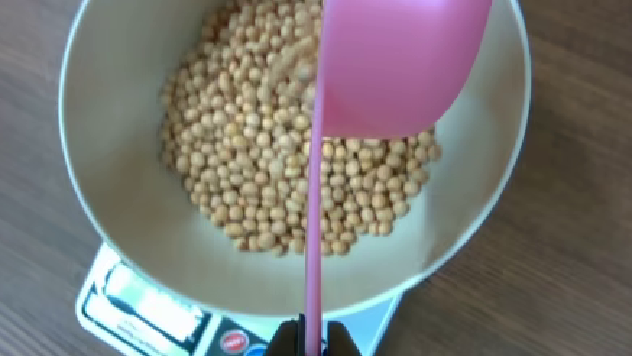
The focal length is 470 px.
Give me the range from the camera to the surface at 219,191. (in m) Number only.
0.216
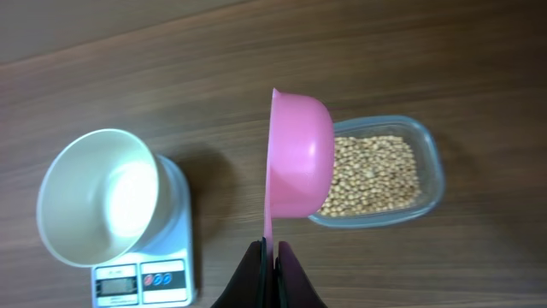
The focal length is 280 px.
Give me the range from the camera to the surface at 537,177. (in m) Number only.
0.338
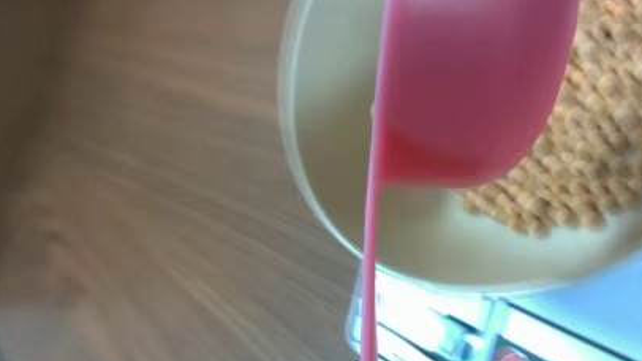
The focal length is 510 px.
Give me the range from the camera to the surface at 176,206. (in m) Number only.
0.465
